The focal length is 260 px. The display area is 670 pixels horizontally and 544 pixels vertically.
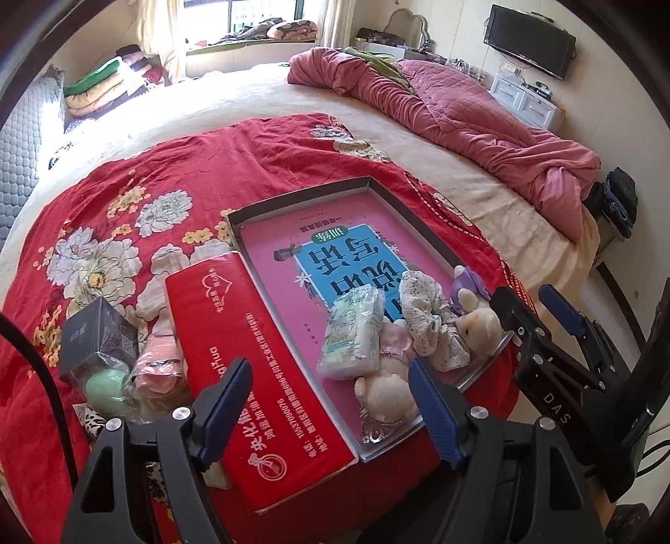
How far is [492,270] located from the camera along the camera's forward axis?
0.32 m

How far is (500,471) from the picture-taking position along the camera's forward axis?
1.86 inches

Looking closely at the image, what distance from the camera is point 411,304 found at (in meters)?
0.23

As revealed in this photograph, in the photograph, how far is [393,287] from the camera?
0.29 metres

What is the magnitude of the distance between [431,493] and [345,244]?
30.1cm

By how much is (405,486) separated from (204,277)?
253 millimetres

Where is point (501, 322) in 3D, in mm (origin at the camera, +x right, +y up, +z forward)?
(113, -20, 145)

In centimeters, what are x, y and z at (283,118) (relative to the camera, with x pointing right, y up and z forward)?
(-12.6, 44.7, 53.9)

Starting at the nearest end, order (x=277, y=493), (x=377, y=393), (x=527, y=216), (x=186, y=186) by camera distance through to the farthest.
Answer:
(x=277, y=493) → (x=377, y=393) → (x=186, y=186) → (x=527, y=216)

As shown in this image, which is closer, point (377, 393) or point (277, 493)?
point (277, 493)

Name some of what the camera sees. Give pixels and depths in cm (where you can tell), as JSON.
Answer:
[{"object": "red carton", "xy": [269, 370], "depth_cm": 14.7}, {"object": "shallow dark-rimmed tray", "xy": [379, 186], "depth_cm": 35.9}, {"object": "crumpled pink quilt", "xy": [460, 113], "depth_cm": 53.0}, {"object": "purple bow", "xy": [477, 322], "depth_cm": 21.3}, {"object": "tissue pack", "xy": [354, 335], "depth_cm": 20.1}, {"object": "dark box", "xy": [98, 335]}]

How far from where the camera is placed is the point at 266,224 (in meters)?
0.32

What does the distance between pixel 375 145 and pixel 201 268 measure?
51.2 cm

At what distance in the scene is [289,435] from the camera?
126 millimetres

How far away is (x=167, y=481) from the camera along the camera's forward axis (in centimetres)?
4.3

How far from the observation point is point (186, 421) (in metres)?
0.07

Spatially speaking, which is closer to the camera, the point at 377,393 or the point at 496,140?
the point at 377,393

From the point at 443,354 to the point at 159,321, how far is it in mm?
296
